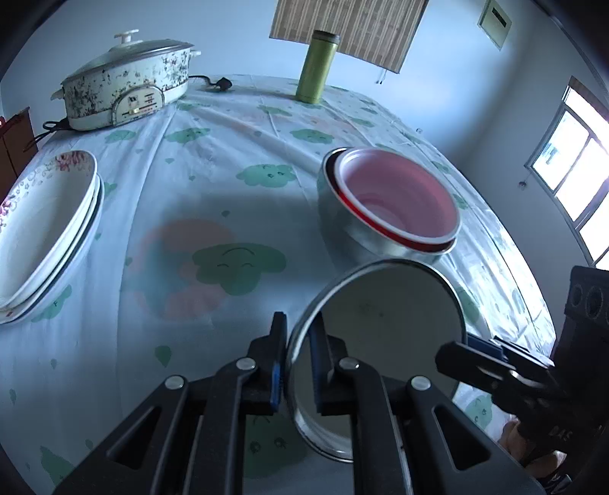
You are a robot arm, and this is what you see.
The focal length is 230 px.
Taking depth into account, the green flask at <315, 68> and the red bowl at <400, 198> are 39.3cm apart.
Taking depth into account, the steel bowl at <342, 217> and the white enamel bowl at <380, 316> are 6.6cm apart.
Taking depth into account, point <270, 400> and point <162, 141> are 32.0cm apart.
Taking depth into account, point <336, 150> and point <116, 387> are 24.5cm apart.
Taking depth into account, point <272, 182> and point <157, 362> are 19.6cm apart.
